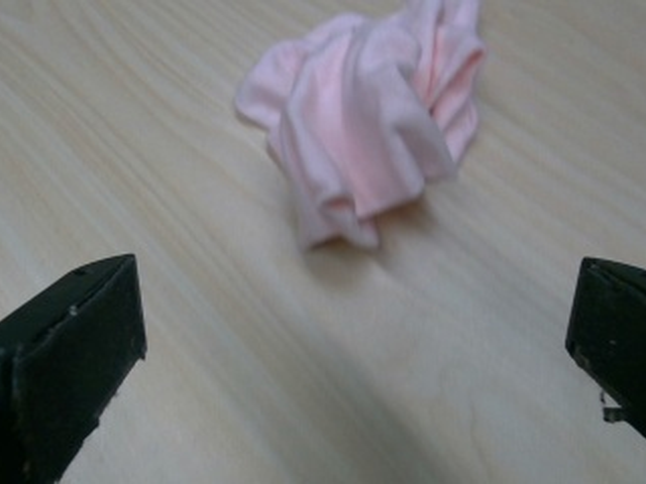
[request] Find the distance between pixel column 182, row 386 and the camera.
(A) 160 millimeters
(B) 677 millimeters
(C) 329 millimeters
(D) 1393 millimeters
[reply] A
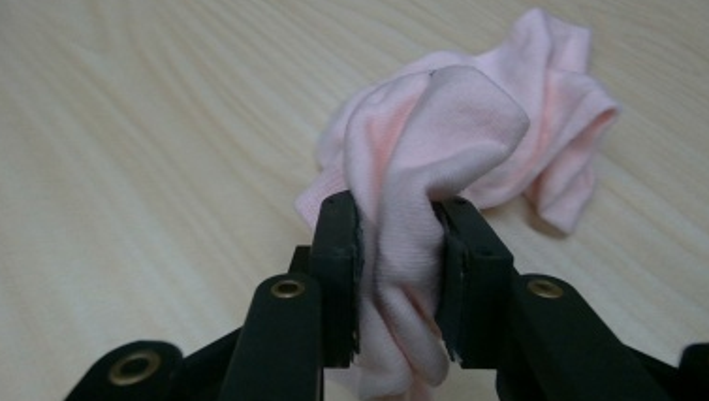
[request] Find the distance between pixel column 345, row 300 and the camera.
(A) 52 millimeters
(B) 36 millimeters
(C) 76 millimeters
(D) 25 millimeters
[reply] C
